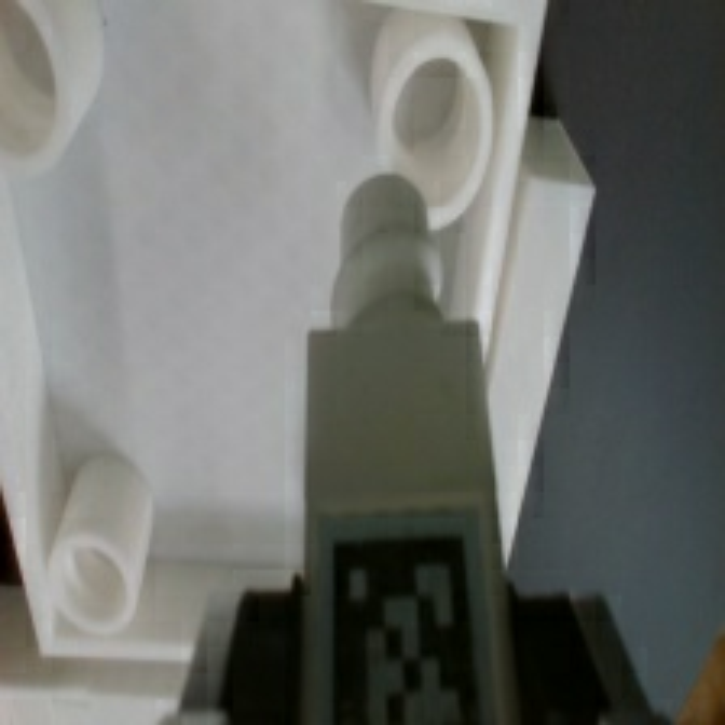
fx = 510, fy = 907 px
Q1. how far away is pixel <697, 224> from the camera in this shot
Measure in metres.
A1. ~0.193 meters

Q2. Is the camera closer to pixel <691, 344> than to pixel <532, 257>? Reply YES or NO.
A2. NO

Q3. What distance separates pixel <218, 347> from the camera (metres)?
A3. ~0.195 meters

